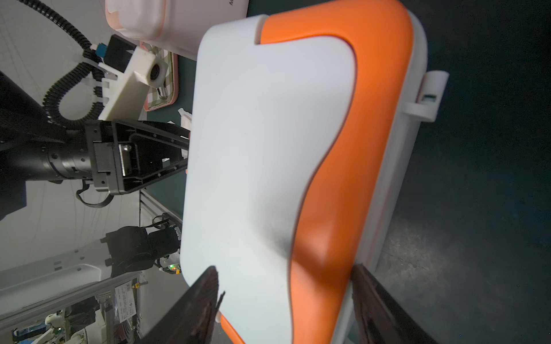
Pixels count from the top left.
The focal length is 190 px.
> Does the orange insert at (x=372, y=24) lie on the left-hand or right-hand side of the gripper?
Right.
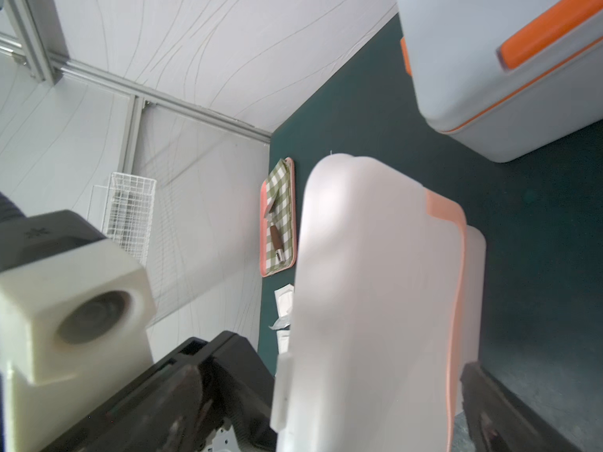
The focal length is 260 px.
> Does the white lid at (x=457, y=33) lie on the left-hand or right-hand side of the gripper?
Right.
